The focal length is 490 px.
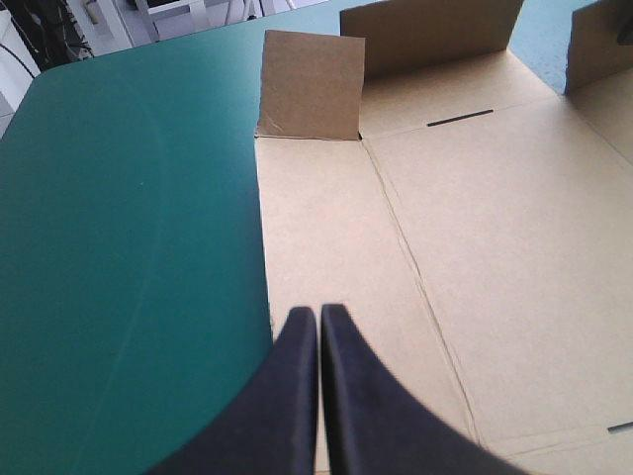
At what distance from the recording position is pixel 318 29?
64.0cm

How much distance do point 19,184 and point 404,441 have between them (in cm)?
52.6

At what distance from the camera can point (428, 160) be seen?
1.347 ft

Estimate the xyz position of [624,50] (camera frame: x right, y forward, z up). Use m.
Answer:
(0.265, 0.419, 0.138)

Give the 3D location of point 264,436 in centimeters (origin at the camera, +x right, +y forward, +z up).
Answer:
(-0.7, 6.7, -3.0)

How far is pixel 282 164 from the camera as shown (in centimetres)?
40.6

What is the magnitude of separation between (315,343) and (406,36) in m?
0.426

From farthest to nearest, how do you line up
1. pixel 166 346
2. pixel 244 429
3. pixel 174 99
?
pixel 174 99
pixel 166 346
pixel 244 429

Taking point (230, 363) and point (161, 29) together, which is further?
point (161, 29)

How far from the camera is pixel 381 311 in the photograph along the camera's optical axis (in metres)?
0.309

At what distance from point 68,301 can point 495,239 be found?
31.0 centimetres

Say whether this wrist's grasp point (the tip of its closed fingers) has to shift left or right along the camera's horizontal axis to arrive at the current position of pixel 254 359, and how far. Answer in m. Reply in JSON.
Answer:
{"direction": "left", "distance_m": 0.037}

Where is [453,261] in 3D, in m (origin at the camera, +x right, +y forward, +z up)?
(0.095, 0.330, -0.033)

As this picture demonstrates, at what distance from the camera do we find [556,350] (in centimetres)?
27.4

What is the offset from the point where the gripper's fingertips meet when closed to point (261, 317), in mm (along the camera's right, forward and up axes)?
(-35, 204, -37)

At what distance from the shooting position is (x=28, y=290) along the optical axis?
38.1cm

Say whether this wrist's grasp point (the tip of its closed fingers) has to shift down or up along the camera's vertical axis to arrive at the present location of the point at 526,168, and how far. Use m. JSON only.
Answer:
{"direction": "up", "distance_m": 0.066}

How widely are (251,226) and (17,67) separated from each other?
1545 mm

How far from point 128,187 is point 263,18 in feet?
1.193

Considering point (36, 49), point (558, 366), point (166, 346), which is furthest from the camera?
point (36, 49)

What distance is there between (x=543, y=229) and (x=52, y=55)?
222.3 cm

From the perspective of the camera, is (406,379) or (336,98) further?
(336,98)

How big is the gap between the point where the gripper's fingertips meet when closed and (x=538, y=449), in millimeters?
182

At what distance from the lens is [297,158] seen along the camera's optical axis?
16.38 inches

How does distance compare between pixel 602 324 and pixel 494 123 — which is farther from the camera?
pixel 494 123

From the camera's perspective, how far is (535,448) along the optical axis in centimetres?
24.1

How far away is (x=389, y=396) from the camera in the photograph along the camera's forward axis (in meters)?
0.077
